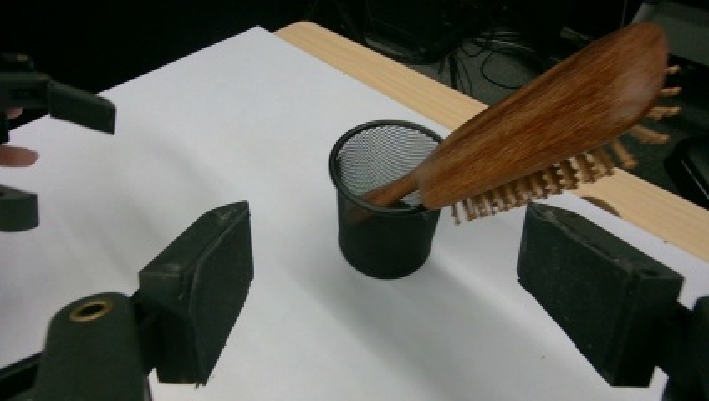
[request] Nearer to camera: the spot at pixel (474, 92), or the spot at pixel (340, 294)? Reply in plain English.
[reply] From the camera's viewpoint, the closer of the spot at pixel (474, 92) and the spot at pixel (340, 294) is the spot at pixel (340, 294).
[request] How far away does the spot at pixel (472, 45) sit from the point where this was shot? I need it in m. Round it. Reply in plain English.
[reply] Relative to the camera, the spot at pixel (472, 45) sits at a depth of 1.78 m.
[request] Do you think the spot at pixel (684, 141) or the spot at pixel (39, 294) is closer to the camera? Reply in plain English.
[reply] Comparing the spot at pixel (684, 141) with the spot at pixel (39, 294), the nearer to the camera is the spot at pixel (39, 294).
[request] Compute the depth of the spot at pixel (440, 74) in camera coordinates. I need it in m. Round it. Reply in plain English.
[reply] The range from the camera to the spot at pixel (440, 74) is 1.64 m.
